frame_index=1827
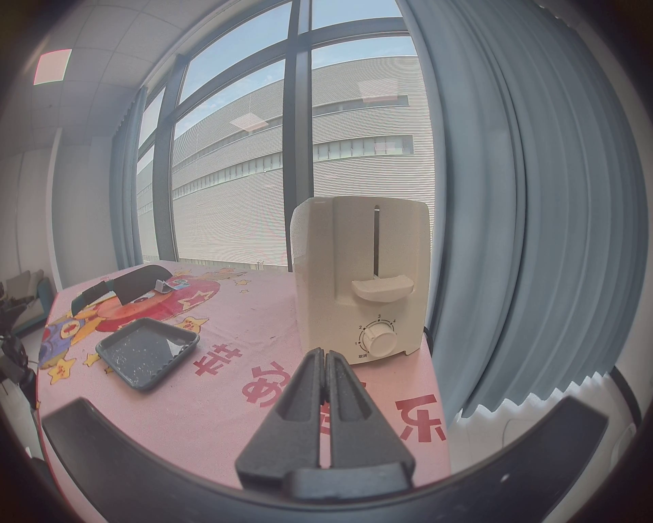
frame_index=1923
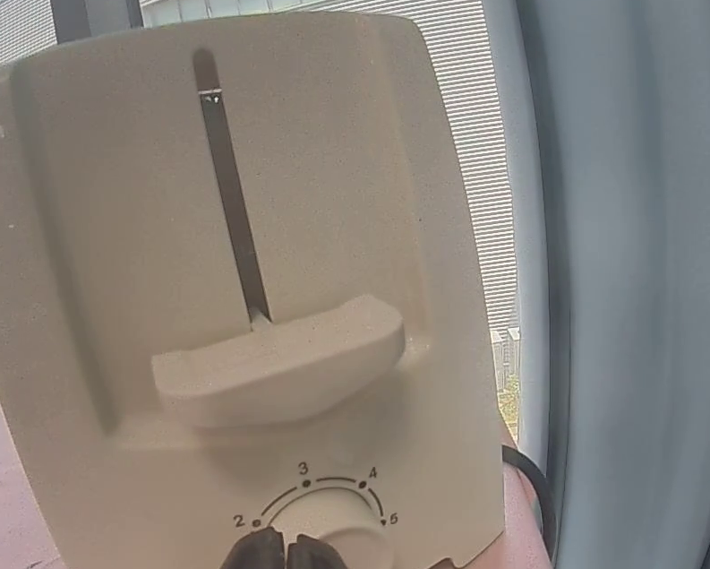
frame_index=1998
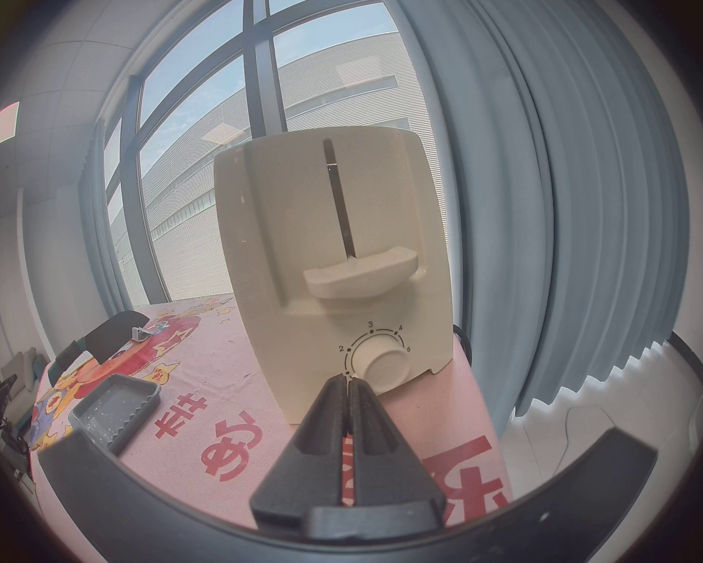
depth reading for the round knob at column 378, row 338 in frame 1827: 12.8 cm
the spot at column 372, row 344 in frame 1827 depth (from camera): 12.8 cm
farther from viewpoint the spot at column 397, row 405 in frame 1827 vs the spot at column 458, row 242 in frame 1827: the spot at column 458, row 242 in frame 1827
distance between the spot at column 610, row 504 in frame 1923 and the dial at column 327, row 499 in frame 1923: 51.0 cm
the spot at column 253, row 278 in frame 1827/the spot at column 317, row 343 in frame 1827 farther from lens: the spot at column 253, row 278 in frame 1827
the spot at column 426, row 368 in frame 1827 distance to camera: 13.7 cm
